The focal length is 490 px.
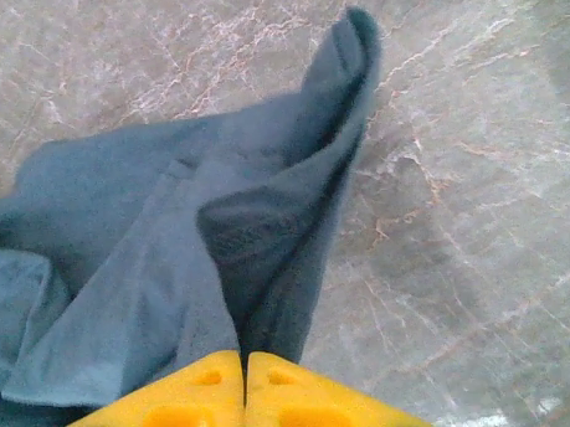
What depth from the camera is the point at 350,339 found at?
0.253 meters

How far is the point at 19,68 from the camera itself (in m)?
0.275

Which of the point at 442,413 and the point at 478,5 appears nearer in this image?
the point at 478,5

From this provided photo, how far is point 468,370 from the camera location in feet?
0.797

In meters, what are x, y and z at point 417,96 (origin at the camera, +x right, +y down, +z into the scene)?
(0.063, -0.056, 0.234)

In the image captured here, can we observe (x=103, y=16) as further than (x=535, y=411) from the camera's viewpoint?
Yes

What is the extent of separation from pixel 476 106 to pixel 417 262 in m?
0.078

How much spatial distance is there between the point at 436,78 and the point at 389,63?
0.075ft

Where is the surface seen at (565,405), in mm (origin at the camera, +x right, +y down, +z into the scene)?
(129, 88, 236)

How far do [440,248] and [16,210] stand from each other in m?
0.233

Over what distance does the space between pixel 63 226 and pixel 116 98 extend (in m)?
0.078

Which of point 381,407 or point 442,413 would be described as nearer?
point 381,407

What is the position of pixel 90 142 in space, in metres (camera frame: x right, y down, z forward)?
(-0.108, -0.040, 0.261)

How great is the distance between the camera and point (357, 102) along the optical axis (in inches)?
8.72

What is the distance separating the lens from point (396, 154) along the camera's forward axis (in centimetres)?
23.9

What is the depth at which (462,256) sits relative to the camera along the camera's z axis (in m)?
0.238

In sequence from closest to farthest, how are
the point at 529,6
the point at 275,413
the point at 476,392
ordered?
1. the point at 275,413
2. the point at 529,6
3. the point at 476,392

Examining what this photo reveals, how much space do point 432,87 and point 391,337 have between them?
0.404 ft

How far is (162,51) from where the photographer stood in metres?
0.256

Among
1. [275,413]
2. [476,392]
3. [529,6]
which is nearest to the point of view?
[275,413]

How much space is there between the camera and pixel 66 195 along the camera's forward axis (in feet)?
0.868

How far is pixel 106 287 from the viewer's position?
8.75 inches

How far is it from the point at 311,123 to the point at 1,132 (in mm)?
196
